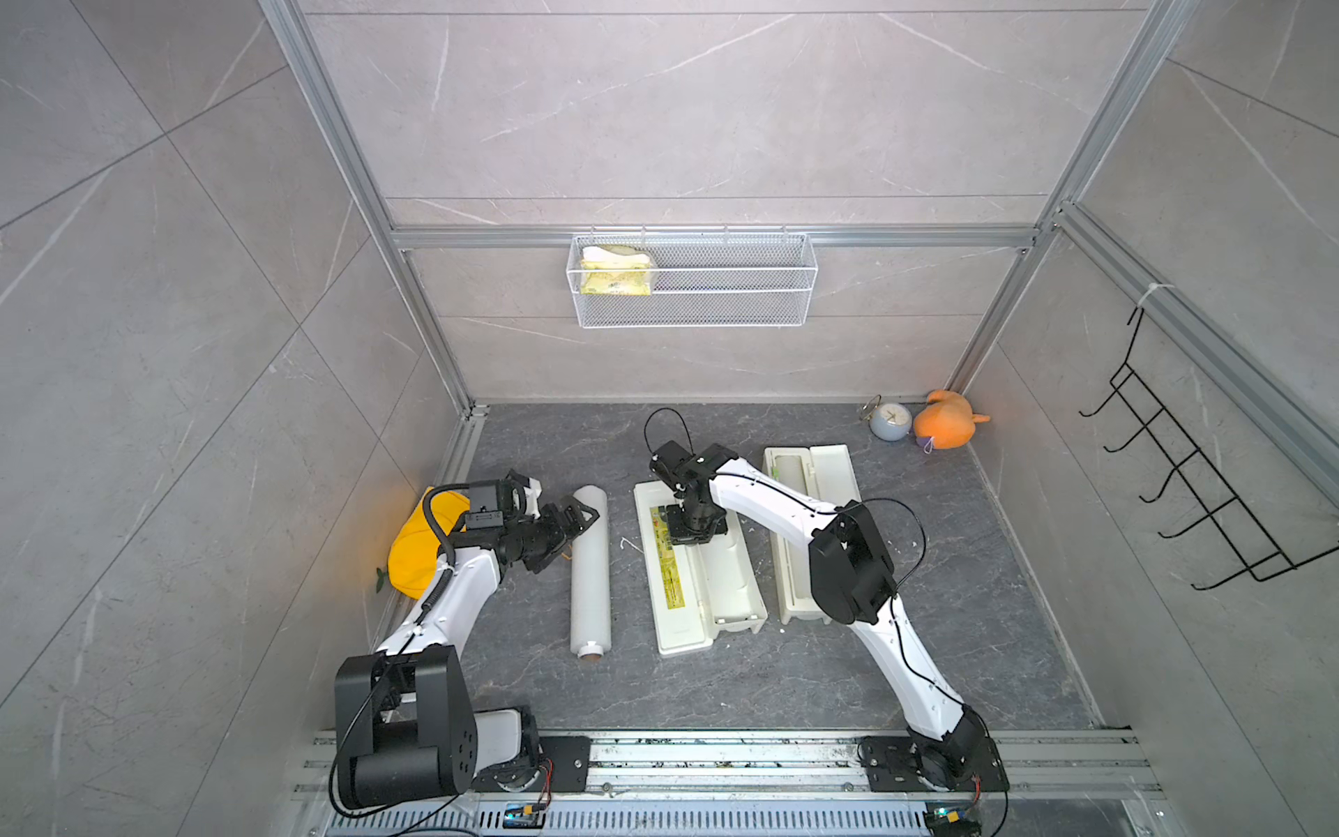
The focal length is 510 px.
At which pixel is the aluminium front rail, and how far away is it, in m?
(626, 765), 0.763 m
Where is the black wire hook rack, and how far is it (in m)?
(1263, 559), 0.588 m
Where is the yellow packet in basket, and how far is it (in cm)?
(605, 270), 88.5 cm
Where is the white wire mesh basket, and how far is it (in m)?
(644, 280), 0.884 m
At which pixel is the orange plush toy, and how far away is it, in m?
(948, 418), 1.093 m
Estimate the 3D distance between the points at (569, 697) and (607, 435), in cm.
55.1
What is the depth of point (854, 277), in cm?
101.7
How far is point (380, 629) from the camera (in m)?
0.937
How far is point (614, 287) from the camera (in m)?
0.875
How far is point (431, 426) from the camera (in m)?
1.158
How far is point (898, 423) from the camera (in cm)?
113.6
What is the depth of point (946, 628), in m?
0.889
